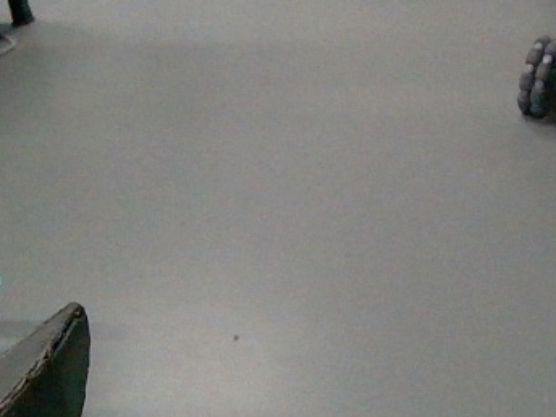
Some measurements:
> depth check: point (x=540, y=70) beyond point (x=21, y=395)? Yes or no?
Yes
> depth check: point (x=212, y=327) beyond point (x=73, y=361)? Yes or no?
Yes
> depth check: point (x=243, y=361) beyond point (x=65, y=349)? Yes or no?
Yes
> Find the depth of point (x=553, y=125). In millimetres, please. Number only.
1211
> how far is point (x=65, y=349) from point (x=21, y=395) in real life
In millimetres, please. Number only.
12
